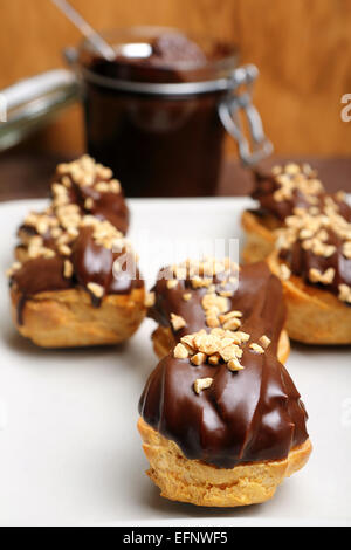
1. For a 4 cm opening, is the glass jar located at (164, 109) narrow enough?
No
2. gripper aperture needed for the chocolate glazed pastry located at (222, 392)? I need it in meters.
0.054
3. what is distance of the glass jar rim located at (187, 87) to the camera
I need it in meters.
0.581
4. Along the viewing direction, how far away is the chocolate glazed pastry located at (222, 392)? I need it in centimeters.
38.6
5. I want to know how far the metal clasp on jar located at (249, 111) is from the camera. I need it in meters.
0.602
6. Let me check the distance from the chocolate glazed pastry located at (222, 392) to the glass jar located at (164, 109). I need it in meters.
0.237
